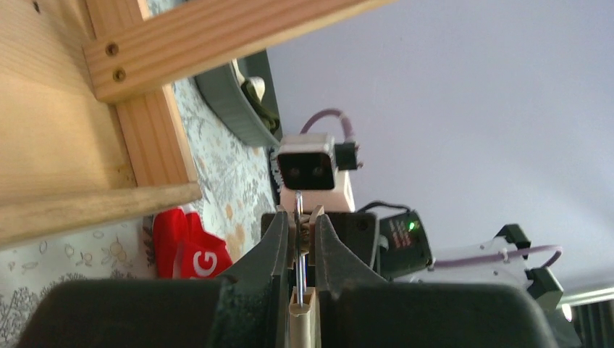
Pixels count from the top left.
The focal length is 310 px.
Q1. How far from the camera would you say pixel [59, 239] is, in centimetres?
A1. It's about 18.9 cm away.

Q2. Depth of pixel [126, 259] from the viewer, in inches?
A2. It's roughly 9.2 in from the lens.

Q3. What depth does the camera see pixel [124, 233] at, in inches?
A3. 9.5 in or so.

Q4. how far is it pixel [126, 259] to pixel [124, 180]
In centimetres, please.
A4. My estimate is 6.1 cm.

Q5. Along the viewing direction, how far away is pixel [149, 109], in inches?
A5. Pixel [149, 109] sits about 9.9 in away.

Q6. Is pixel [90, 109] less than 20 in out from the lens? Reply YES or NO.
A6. YES

